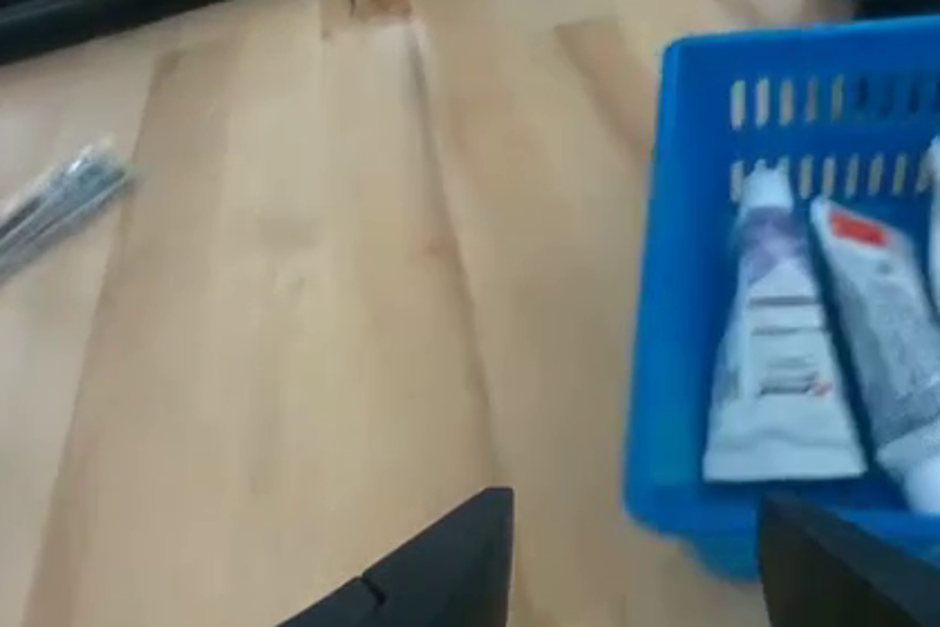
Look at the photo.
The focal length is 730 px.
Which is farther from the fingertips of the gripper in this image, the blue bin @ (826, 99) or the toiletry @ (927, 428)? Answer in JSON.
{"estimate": "blue bin"}
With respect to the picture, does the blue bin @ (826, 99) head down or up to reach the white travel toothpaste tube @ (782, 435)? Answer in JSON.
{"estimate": "down"}
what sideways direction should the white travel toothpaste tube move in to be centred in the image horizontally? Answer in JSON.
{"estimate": "left"}
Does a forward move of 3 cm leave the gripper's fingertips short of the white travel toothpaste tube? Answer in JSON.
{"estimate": true}
